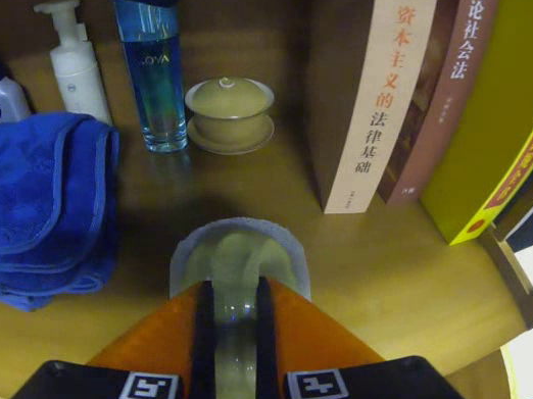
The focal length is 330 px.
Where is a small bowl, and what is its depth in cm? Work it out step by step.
Location: (228, 101)
Edges: (191, 110), (266, 115)
Apparent size = √((266 − 191)² + (115 − 110)²) = 75 px
Real size ≈ 7.0 cm
Distance = focal length × real size ÷ apparent size = 330 × 7.0 ÷ 75 = 30.8 cm
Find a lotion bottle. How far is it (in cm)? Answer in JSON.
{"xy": [74, 62], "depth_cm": 29.0}
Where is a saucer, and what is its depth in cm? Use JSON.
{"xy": [205, 144], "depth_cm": 34.4}
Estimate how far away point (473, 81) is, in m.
0.195
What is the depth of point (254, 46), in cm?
33.9
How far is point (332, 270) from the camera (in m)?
0.237
